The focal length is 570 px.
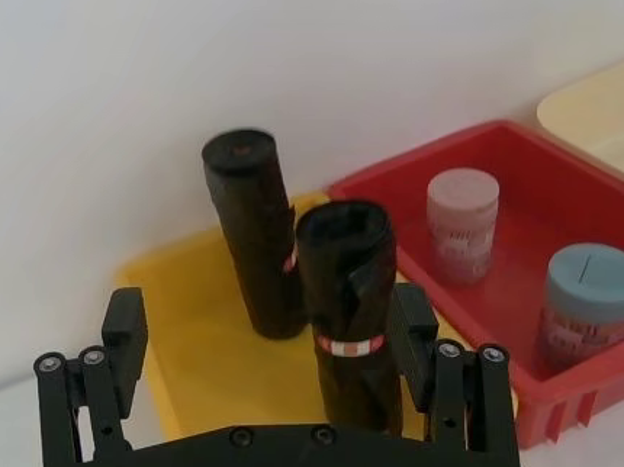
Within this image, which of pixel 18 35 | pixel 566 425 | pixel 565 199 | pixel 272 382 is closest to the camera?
pixel 18 35

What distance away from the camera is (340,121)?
1.479 ft

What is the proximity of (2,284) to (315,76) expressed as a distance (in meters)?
0.263

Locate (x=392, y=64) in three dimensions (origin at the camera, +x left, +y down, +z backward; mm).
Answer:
(-61, -129, -451)

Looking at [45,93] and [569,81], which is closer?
[45,93]

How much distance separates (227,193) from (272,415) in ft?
0.520

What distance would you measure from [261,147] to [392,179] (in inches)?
6.69

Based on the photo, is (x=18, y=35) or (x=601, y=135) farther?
(x=601, y=135)

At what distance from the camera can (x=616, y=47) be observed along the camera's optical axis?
575 millimetres

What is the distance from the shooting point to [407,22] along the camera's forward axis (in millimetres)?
439

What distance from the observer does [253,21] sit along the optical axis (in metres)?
0.374

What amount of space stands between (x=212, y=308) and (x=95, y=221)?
0.428 feet

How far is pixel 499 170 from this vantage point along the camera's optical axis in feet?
1.775

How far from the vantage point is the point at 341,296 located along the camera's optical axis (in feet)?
0.925

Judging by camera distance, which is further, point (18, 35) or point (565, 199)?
point (565, 199)

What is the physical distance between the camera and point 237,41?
0.374 meters

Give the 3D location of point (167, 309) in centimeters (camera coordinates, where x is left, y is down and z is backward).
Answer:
(11.7, 6.2, -45.2)

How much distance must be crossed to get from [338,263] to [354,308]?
0.027 meters

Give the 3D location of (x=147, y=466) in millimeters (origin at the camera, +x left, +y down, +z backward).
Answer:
(32, 46, -107)

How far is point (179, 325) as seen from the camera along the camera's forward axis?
1.504 feet

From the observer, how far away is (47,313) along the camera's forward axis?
39.5 cm

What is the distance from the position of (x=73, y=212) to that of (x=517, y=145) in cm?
36.9

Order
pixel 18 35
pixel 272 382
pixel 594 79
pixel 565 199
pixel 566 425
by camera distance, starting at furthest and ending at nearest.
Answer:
pixel 594 79 → pixel 565 199 → pixel 272 382 → pixel 566 425 → pixel 18 35
